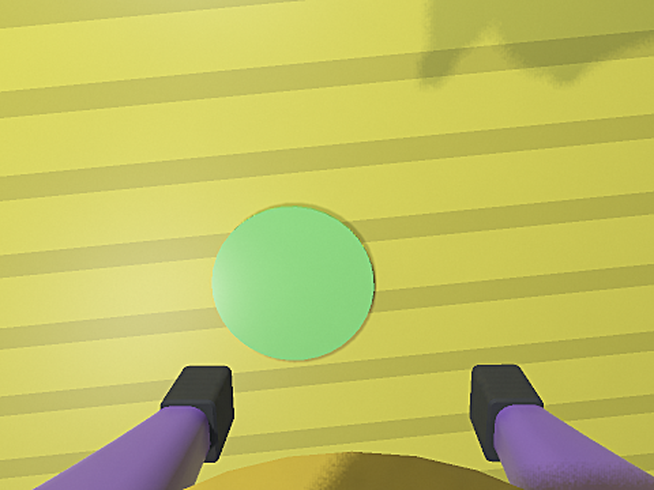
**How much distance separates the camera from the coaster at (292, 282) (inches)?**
11.0 in.

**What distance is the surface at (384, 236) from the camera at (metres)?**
0.276 m.

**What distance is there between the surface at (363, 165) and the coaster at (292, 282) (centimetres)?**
7.1 cm.

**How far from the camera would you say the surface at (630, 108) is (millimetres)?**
258 mm.

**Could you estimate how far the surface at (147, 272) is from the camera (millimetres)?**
283 mm.

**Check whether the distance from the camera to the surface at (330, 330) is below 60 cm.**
Yes.

